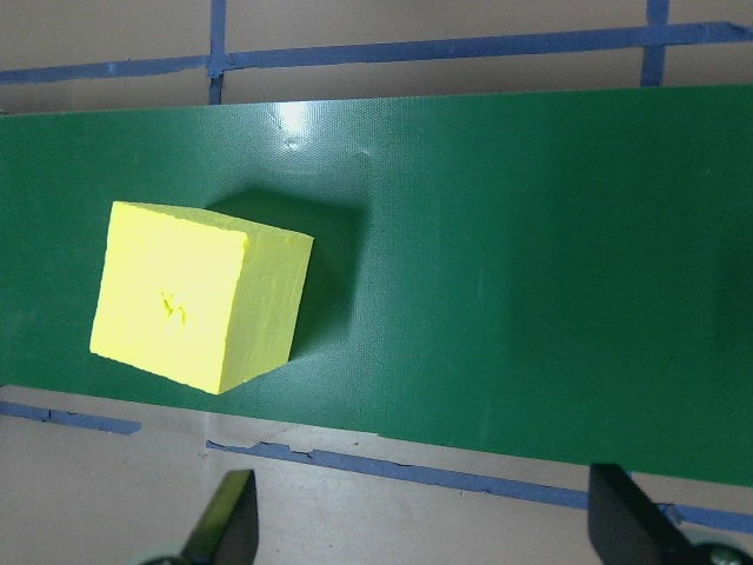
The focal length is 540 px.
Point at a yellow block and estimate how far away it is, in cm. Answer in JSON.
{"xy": [194, 296], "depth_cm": 19.2}
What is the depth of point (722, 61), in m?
0.26
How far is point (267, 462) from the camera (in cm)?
34.9
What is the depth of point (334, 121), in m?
0.24
